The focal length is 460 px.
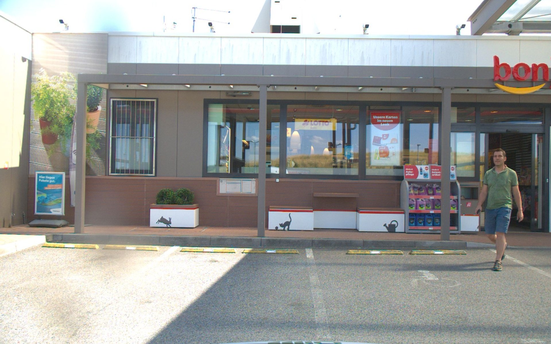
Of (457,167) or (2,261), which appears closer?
(2,261)

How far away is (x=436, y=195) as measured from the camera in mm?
10162

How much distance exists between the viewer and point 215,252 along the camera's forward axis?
8.34 metres

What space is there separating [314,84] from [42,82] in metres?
6.52

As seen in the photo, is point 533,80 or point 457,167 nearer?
point 533,80

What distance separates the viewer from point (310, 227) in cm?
1027

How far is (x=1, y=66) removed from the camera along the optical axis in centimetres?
981

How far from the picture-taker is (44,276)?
21.0ft

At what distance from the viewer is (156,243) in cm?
903

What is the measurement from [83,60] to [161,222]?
412 cm

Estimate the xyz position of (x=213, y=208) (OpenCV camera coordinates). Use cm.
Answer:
(-155, 88, 1080)

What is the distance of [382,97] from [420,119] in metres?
4.70

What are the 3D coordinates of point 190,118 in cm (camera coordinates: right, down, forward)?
(-211, -114, 1091)

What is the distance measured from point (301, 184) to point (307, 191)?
0.73 feet

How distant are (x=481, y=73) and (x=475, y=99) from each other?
606 millimetres

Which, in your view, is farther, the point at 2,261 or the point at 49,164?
the point at 49,164

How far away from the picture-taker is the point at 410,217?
33.3 ft

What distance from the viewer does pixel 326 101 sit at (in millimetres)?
10834

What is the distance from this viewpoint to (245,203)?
35.5 feet

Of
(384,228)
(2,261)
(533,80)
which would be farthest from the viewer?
(384,228)

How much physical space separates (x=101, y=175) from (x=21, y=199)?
180cm

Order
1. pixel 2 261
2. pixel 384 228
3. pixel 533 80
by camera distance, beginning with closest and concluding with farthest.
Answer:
pixel 2 261, pixel 533 80, pixel 384 228

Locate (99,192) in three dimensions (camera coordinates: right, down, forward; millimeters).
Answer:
(-4235, 521, 10846)
